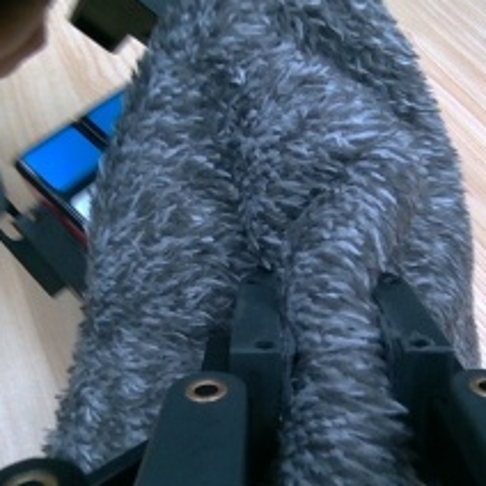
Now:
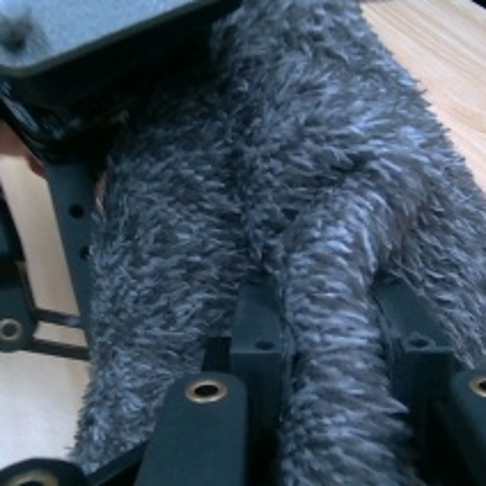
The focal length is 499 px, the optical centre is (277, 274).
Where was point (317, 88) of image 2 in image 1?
moved
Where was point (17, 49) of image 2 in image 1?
out of view
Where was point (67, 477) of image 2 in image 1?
on the gripper
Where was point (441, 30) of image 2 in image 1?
out of view
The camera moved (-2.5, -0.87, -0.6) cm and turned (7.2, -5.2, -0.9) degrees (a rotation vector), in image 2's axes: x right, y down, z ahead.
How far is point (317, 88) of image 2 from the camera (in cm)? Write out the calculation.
Match in image 1: it moved, so can't triangulate
Depth ≈ 9.5 cm
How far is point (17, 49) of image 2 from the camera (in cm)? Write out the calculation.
Match in image 1: out of view, so can't triangulate
Depth ≈ 8.3 cm
